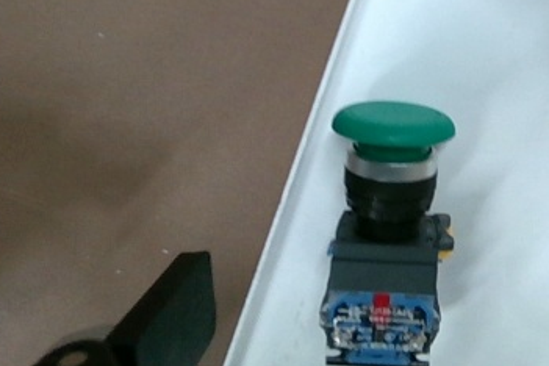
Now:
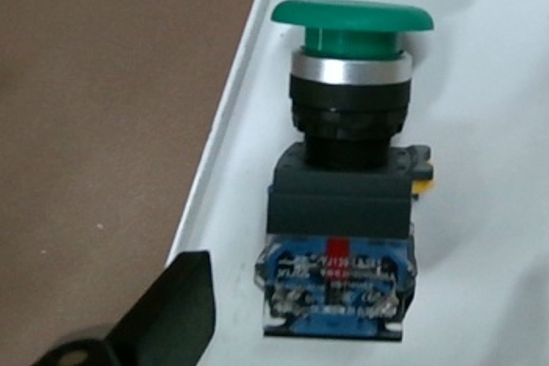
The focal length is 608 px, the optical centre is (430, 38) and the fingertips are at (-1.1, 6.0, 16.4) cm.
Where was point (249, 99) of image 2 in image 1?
[309, 174]
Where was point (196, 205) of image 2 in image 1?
[268, 261]
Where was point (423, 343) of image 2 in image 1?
out of view
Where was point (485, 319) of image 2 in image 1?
[492, 349]
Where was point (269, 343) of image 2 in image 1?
out of view
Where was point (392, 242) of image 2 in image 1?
[422, 296]
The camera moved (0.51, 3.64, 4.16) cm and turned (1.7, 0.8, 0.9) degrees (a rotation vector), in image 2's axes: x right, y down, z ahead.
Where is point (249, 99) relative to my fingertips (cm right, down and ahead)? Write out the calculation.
Same point in image 1: (309, 174)
Lens distortion: small
With the camera's turn undone = (309, 174) rotated by (-1.7, -0.8, -0.9) degrees = (302, 195)
Parallax in y = 195 - 99 = 96 px
Pixels from centre = 195 - 38 = 157 px
Depth = (focal length * move down - pixels from centre * move ahead) / parallax = (608 * 3.64 - 157 * 4.16) / 96 = (2213.12 - 653.12) / 96 = 1560 / 96 = 16.2 cm
Right of the camera = (x - centre x) * depth / focal length = (249 - 430) * 16.2 / 608 = -4.8 cm
Down from the camera = (y - centre y) * depth / focal length = (99 - 38) * 16.2 / 608 = 1.6 cm
From the fingertips = (right, down, depth) - fingertips = (-4.8, 1.6, 16.2) - (-1.1, 6.0, 16.4) = (-3.7, -4.4, -0.2) cm
Is that point where the fingertips would close? no
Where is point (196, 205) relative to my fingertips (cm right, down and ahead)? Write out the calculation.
Same point in image 1: (268, 261)
Lens distortion: small
With the camera's turn undone = (268, 261) rotated by (-1.7, -0.8, -0.9) degrees = (261, 285)
Parallax in y = 285 - 205 = 80 px
Pixels from centre = 285 - 38 = 247 px
Depth = (focal length * move down - pixels from centre * move ahead) / parallax = (608 * 3.64 - 247 * 4.16) / 80 = (2213.12 - 1027.52) / 80 = 1185.6 / 80 = 14.8 cm
Right of the camera = (x - centre x) * depth / focal length = (196 - 430) * 14.8 / 608 = -5.7 cm
Down from the camera = (y - centre y) * depth / focal length = (205 - 38) * 14.8 / 608 = 4.1 cm
From the fingertips = (right, down, depth) - fingertips = (-5.7, 4.1, 14.8) - (-1.1, 6.0, 16.4) = (-4.6, -1.9, -1.6) cm
Is that point where the fingertips would close? no
